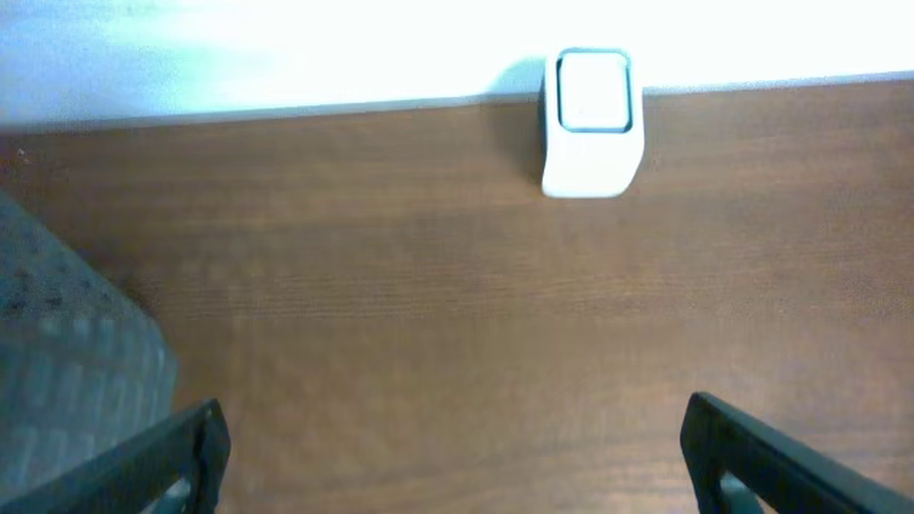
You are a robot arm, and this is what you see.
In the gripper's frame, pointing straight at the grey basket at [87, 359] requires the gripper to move down.
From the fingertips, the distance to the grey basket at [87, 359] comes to 27.1 cm.
